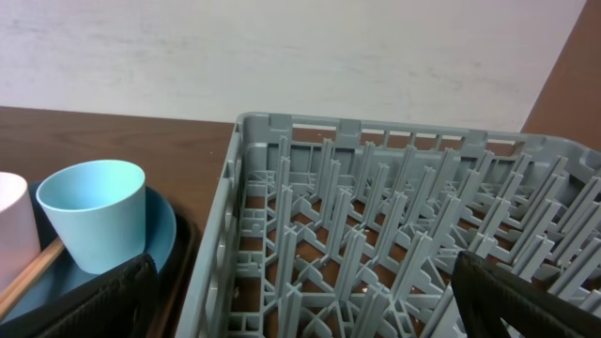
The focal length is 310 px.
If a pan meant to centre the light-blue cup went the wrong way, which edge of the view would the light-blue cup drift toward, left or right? left
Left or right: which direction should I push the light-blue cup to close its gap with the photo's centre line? right
